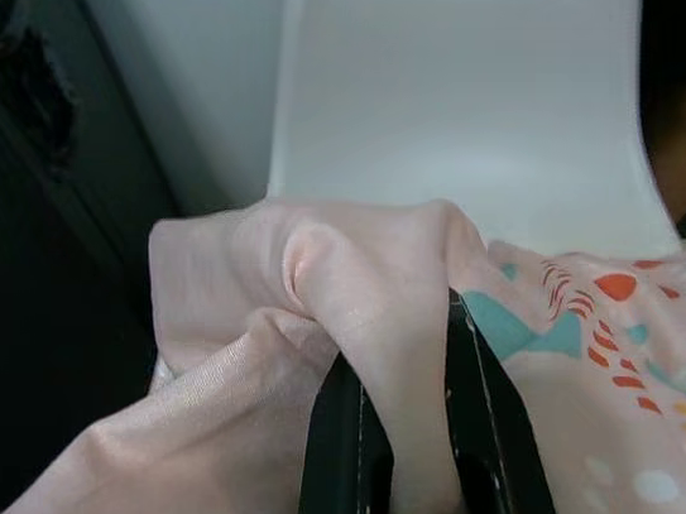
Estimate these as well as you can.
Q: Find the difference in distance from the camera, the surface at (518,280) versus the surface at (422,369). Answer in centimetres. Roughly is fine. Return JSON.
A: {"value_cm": 7}
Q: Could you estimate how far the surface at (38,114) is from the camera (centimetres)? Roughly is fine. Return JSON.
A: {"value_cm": 47}
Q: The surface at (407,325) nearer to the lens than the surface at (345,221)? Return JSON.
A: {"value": true}
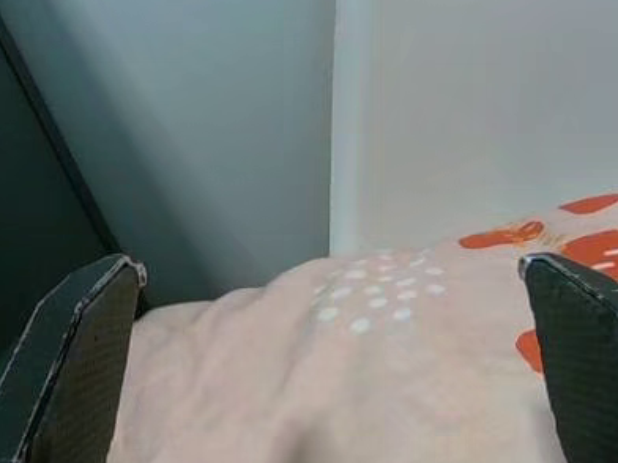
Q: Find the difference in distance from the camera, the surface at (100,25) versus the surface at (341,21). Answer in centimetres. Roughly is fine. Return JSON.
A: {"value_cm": 16}
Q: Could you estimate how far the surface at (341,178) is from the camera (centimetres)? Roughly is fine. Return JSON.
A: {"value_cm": 37}
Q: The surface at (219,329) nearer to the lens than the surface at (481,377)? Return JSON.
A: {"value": false}
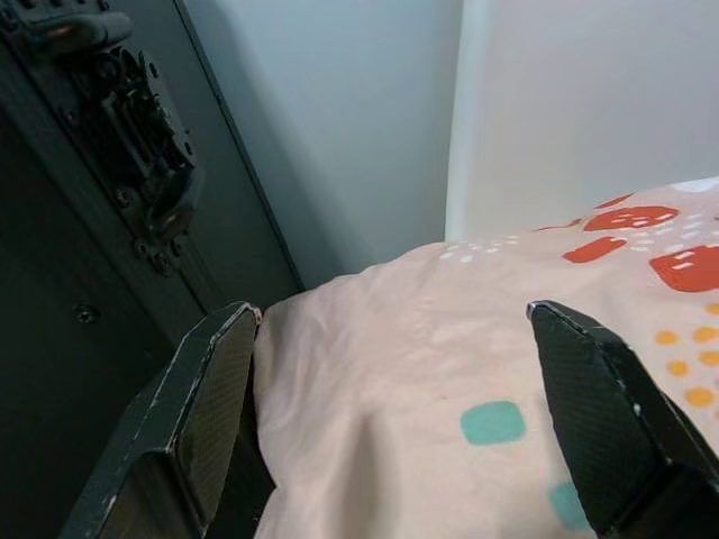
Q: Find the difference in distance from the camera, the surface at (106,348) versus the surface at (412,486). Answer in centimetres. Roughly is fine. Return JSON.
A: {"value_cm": 3}
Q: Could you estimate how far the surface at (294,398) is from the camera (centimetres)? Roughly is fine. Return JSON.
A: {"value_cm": 24}
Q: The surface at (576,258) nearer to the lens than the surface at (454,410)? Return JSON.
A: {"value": false}
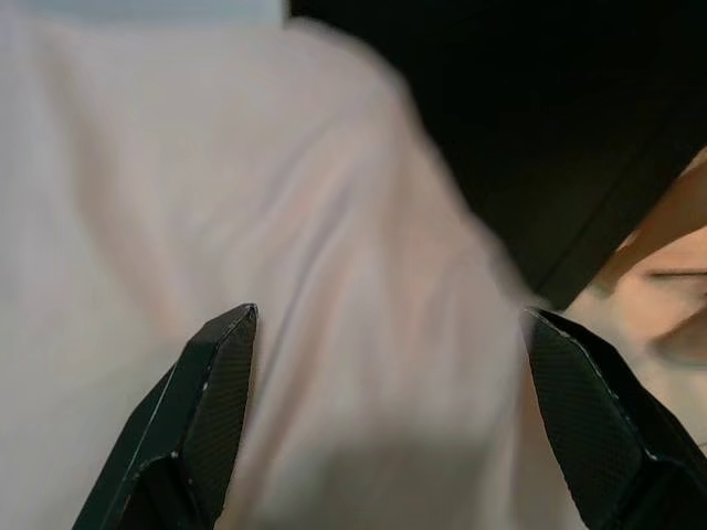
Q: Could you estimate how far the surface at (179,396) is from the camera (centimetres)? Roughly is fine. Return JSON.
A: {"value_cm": 8}
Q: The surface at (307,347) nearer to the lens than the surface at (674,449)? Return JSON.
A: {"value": false}
